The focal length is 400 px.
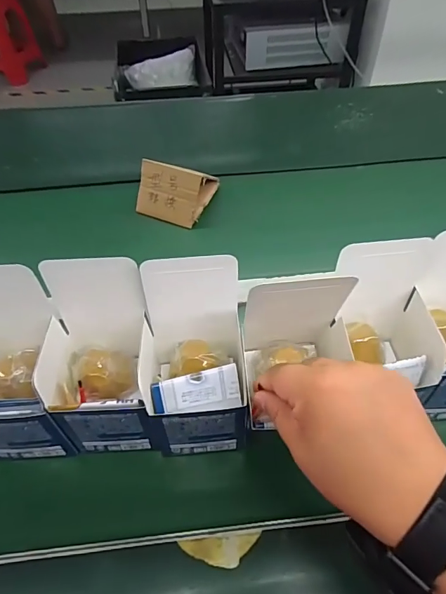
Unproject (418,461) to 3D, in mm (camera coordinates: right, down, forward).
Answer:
(110, 93, 227)

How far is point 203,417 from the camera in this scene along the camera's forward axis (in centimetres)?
34.4

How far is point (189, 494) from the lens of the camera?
545 millimetres

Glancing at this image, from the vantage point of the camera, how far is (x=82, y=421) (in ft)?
1.153

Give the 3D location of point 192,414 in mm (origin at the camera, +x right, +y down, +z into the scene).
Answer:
(-26, 100, 344)

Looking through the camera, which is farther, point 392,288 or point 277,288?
point 392,288

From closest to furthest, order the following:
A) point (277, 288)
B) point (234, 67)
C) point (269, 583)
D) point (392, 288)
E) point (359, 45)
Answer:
point (277, 288), point (269, 583), point (392, 288), point (359, 45), point (234, 67)

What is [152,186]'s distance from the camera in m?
0.619

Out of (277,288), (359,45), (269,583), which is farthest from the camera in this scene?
(359,45)

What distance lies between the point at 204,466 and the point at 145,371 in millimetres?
281

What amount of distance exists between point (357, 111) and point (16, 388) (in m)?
0.826

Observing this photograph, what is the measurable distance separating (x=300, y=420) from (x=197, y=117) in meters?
0.784

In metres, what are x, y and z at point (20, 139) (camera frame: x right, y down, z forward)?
(-0.378, -0.294, 0.748)

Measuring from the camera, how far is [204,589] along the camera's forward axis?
1.077 ft

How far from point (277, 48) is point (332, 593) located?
2.093m

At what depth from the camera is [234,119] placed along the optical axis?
0.877m

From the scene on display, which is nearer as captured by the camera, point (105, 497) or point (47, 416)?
point (47, 416)

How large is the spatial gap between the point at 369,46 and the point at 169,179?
1735mm

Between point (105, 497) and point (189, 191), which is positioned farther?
point (189, 191)

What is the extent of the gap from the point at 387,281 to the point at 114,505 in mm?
419

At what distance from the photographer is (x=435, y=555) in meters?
0.206

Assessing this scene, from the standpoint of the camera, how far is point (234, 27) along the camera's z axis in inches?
82.74

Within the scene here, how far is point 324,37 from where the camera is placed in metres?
1.823
